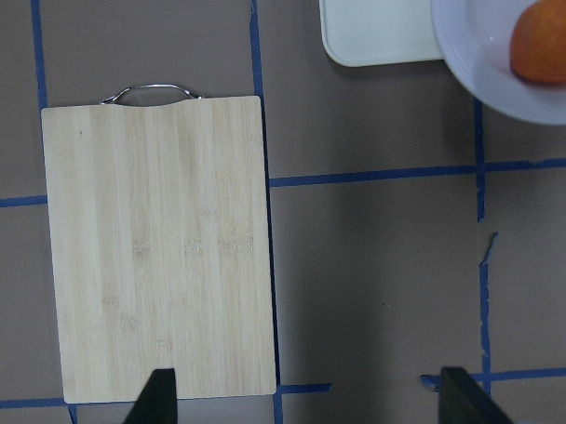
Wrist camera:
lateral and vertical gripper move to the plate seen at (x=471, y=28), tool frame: Right by 0.173 meters / up by 0.213 meters
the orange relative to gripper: Right by 0.207 meters / up by 0.185 meters / forward by 0.219 meters
